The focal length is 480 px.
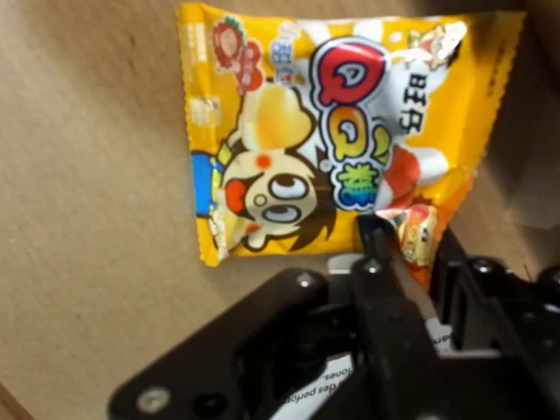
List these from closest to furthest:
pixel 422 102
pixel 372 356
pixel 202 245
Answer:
pixel 372 356 → pixel 422 102 → pixel 202 245

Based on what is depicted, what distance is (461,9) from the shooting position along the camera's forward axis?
0.146 meters

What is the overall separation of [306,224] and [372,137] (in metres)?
0.039

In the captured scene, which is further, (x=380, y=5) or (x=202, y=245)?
(x=202, y=245)

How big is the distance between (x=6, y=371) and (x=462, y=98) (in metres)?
0.272

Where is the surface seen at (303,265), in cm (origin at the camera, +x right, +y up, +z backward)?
(1.0, -2.2, -19.3)

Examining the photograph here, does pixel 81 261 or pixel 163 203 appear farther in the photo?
pixel 81 261

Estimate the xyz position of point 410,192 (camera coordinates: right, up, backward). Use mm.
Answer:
(41, 6, -149)

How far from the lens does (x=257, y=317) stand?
107 mm

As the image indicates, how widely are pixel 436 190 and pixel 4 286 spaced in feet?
0.703

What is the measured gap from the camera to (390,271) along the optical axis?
127 millimetres

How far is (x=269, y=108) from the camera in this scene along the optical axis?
5.92 inches

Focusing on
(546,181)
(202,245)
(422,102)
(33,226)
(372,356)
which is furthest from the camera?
(33,226)

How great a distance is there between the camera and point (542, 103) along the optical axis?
0.149 metres

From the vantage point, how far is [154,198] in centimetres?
20.4

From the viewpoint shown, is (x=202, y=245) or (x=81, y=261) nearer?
(x=202, y=245)

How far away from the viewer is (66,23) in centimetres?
18.5

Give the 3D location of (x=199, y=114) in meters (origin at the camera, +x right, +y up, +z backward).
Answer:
(-0.026, 0.031, -0.160)

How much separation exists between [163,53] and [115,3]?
0.076ft

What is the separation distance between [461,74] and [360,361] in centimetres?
8.4

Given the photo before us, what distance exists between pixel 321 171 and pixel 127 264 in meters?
0.111

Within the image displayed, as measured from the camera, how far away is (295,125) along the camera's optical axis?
0.151 m

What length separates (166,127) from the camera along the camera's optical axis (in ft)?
0.623
